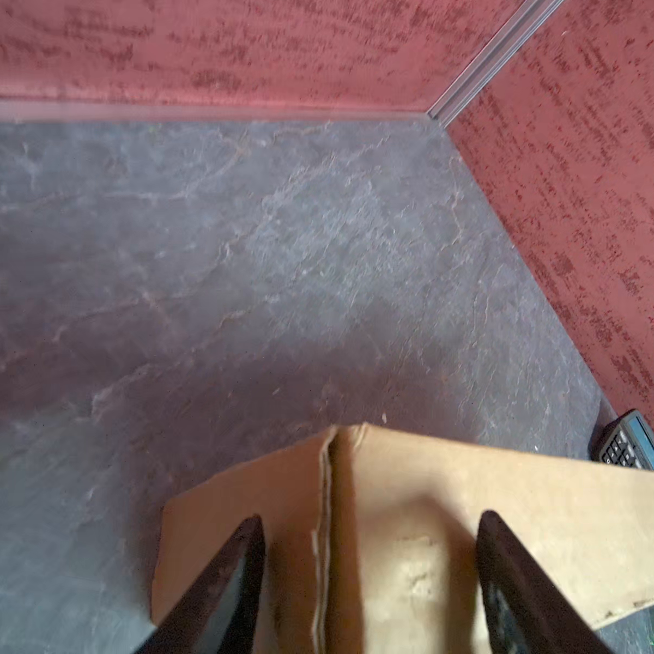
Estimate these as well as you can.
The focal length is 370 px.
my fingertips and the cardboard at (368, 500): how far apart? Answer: About 1.8 cm straight-line.
